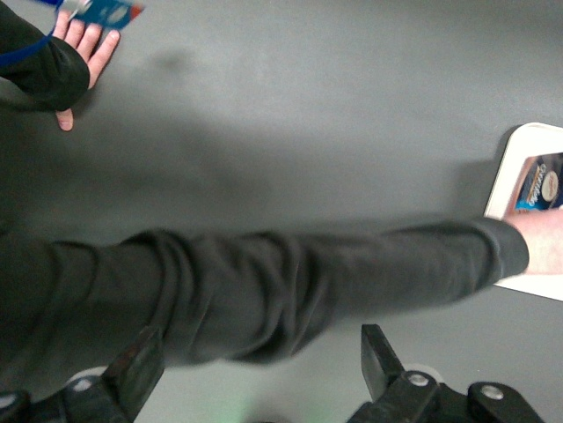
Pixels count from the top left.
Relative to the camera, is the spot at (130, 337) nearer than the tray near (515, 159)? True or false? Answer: True
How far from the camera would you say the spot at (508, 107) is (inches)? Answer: Around 18.0 inches
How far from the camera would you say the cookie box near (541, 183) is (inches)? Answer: Around 17.8 inches
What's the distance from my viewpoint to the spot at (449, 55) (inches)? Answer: Around 17.5 inches
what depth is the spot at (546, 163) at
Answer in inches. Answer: Around 17.5 inches
